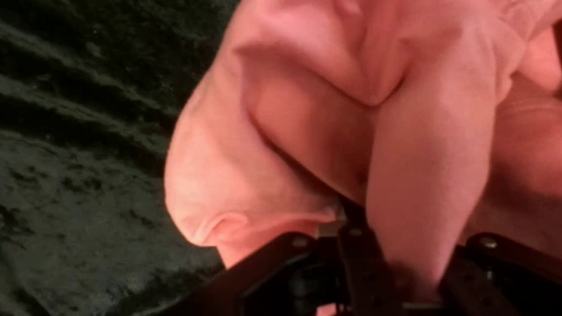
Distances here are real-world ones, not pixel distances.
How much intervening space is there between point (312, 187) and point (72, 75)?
12.5cm

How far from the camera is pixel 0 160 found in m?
0.208

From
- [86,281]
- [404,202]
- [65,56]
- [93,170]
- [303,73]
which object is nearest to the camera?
[404,202]

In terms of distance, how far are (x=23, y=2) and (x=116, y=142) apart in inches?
2.79

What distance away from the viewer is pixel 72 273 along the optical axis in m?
0.237

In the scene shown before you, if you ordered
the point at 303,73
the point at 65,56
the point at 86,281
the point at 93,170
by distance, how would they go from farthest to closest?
the point at 86,281, the point at 93,170, the point at 65,56, the point at 303,73

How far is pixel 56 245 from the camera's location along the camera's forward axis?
0.228 metres

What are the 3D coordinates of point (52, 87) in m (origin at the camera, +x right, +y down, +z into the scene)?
(-0.107, -0.033, 0.191)

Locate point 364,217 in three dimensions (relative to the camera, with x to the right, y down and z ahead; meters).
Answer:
(0.029, 0.021, 0.137)

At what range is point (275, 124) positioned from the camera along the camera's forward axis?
0.485 feet

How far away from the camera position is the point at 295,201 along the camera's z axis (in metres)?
0.152

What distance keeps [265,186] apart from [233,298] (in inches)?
2.38

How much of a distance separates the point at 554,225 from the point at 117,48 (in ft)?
0.634

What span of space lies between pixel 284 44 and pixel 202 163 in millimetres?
53

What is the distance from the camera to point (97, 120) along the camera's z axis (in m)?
0.198

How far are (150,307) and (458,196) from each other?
201mm

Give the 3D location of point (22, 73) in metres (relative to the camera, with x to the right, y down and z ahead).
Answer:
(-0.119, -0.039, 0.188)

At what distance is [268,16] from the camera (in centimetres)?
13.5

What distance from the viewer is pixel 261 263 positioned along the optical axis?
11.0 cm

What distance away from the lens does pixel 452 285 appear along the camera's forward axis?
0.092 metres

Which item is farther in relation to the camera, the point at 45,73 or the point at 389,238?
the point at 45,73

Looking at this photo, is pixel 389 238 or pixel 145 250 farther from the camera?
pixel 145 250

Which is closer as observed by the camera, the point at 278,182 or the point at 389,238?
the point at 389,238
